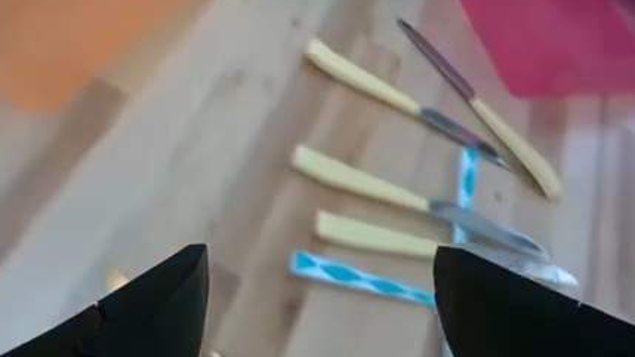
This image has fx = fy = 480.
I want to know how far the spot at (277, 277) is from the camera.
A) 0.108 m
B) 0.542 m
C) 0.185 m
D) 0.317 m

D) 0.317 m

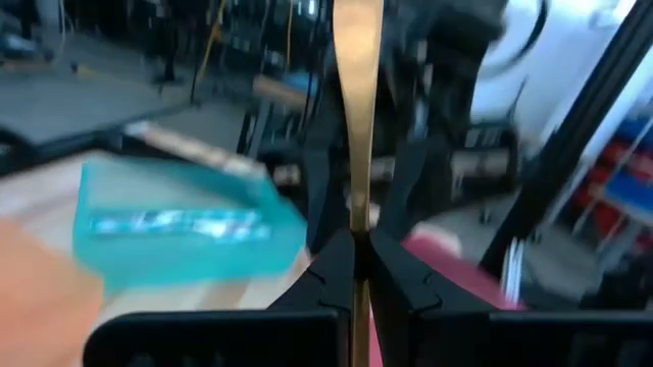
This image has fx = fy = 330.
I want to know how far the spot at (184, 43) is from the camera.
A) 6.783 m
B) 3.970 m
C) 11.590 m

B) 3.970 m

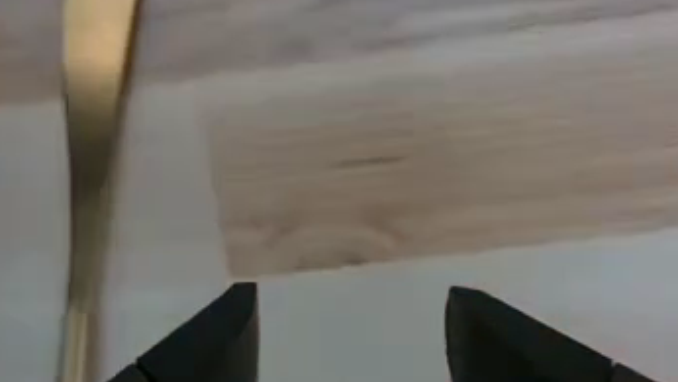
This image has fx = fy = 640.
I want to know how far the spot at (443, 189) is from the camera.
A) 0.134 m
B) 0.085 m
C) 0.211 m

A) 0.134 m

